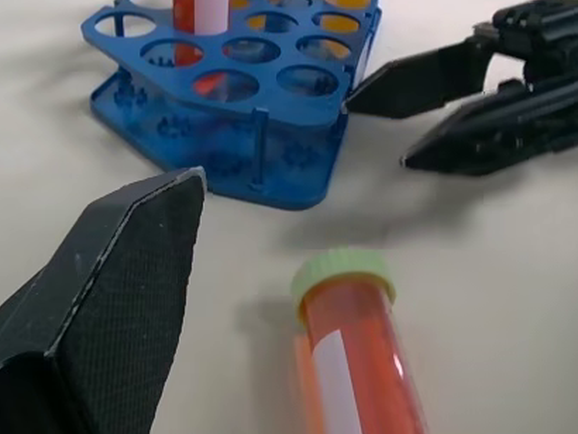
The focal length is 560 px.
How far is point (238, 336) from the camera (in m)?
0.185
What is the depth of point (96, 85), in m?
0.303
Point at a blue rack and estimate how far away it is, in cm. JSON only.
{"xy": [253, 112], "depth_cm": 22.9}
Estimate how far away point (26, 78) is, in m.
0.299
